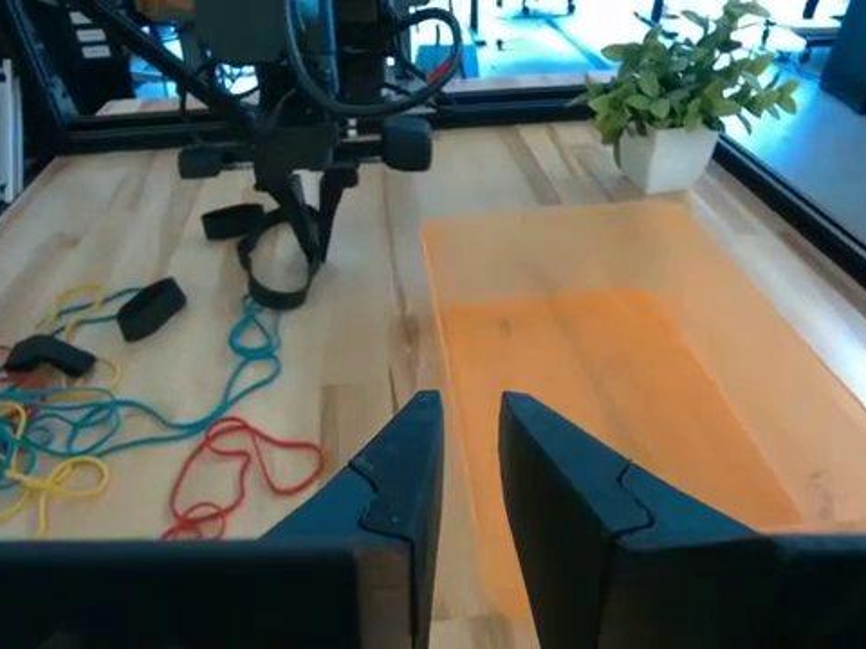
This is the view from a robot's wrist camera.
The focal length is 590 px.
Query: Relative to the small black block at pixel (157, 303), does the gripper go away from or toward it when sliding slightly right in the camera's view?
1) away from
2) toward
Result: 1) away from
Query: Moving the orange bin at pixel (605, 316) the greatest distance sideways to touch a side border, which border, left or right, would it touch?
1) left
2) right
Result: 1) left
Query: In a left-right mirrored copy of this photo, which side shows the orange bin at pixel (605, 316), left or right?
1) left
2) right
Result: 1) left
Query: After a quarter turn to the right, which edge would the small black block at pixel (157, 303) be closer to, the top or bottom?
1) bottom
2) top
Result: 2) top
